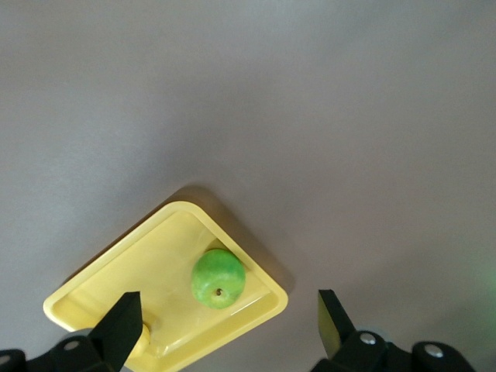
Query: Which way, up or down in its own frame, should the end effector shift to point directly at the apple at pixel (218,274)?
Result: down
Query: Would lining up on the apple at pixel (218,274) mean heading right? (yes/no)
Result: No
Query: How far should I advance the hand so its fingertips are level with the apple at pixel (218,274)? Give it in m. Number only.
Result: 0.239
